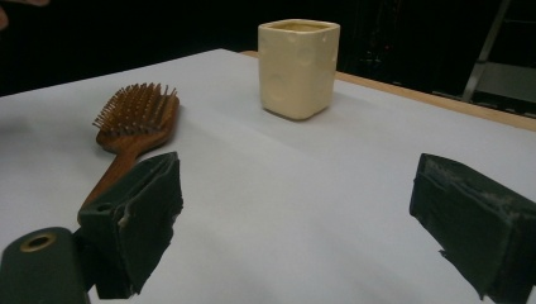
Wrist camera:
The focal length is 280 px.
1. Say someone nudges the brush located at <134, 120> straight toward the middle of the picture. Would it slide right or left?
right
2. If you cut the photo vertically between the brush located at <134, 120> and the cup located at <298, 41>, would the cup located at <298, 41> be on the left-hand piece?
no
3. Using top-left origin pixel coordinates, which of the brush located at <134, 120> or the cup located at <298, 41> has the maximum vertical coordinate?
the brush
